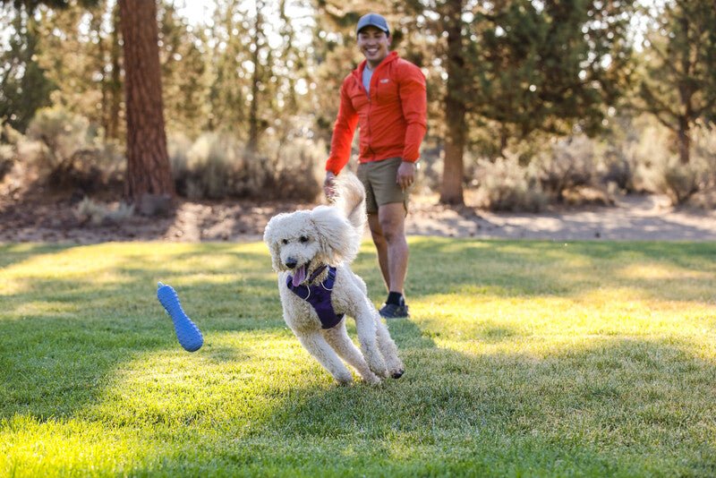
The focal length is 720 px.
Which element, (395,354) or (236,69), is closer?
(395,354)

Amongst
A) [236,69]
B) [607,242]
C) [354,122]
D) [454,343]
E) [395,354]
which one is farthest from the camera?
[236,69]

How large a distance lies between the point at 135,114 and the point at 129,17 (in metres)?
1.80

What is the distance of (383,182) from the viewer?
20.4ft

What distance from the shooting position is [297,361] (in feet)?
16.1

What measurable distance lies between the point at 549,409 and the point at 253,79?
22.3 m

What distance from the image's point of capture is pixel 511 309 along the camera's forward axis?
678 cm

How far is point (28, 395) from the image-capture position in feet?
13.5

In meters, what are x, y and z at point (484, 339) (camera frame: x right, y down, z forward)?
(0.96, 0.76, 5.42)

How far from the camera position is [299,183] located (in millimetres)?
17297

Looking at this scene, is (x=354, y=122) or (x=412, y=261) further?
(x=412, y=261)

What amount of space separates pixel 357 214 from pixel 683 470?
2555mm

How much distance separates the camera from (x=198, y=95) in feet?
87.1

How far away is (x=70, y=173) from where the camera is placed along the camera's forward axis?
1655 centimetres

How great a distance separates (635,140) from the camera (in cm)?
4244

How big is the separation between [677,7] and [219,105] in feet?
53.0

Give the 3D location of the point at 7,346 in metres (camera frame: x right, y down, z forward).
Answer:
(-2.55, 0.79, 5.22)

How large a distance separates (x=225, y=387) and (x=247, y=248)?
293 inches

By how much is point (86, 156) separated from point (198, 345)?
14.0m

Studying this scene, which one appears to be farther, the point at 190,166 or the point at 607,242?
the point at 190,166

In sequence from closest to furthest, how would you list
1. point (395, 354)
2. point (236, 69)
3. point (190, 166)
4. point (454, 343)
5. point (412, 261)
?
point (395, 354) < point (454, 343) < point (412, 261) < point (190, 166) < point (236, 69)

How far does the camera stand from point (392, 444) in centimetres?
328

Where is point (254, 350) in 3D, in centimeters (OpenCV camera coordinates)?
(-75, 81, 521)
